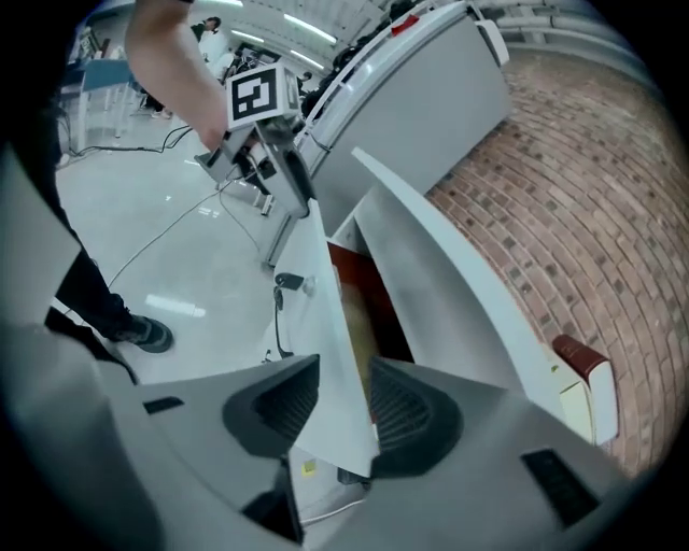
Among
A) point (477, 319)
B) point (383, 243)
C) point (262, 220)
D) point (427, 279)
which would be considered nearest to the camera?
point (477, 319)

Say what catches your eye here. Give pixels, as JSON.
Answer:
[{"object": "red-and-white book", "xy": [605, 396]}, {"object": "panel", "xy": [319, 291]}]

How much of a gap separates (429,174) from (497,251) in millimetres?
450

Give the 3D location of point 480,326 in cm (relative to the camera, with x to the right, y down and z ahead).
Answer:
(9.6, 3.6, 9.5)

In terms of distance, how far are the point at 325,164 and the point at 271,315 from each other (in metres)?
0.708

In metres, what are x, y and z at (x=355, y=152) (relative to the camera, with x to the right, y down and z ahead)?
(0.013, -0.181, 0.201)

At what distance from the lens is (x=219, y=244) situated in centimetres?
75.5

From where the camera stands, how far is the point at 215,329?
543 millimetres

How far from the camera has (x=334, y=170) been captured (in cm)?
55.1

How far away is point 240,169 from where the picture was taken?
16.9 cm

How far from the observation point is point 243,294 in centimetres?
71.0

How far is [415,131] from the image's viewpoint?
46.8 cm

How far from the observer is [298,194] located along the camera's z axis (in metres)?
0.187

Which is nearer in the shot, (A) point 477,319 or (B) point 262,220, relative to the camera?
(A) point 477,319

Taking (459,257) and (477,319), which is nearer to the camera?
(459,257)

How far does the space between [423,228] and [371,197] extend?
125 mm

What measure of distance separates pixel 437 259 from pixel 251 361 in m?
0.736

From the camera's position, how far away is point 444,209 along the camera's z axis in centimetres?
68.4
